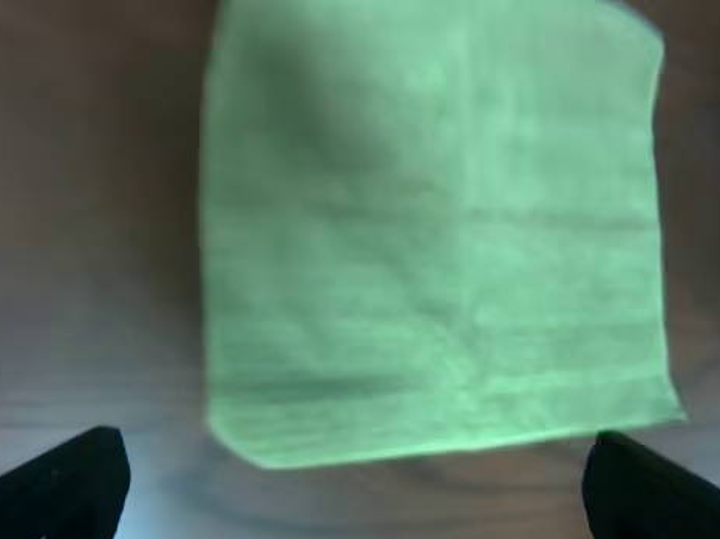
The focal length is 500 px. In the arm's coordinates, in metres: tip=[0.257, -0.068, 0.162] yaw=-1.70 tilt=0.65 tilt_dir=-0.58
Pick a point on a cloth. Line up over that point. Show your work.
Cloth: pixel (428, 198)
Where the gripper would land: (242, 382)
Error right in the image ≈ 0.103 m
Error up in the image ≈ 0.105 m
Image right, in the arm's axes = (cos(yaw), sin(yaw)) = (cos(-1.70), sin(-1.70)) = (-0.129, -0.992)
Image up, in the arm's axes = (-sin(yaw), cos(yaw)) = (0.992, -0.129)
Move = error right × image right + error up × image up = 0.103 × (-0.129, -0.992) + 0.105 × (0.992, -0.129) = (0.091, -0.116) m
New position = tip + move = (0.257, -0.068) + (0.091, -0.116) = (0.348, -0.184) m
Length of the move = √(0.091² + (-0.116)²) = 0.147 m
Lined up before the move (within 0.02 m)? 0.147 ≥ 0.02, so no
